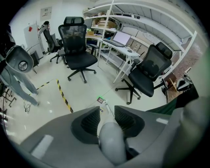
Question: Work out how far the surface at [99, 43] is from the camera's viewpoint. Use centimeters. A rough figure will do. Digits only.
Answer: 143

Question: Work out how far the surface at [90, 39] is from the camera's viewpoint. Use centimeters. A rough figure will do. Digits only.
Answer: 200

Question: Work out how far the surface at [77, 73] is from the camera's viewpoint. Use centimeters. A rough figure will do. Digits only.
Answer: 111

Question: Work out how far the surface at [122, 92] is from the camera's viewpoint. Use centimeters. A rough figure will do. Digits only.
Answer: 111

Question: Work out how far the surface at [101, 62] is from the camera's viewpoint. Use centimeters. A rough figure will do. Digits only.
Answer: 158

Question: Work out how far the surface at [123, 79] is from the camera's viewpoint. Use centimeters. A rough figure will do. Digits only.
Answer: 129

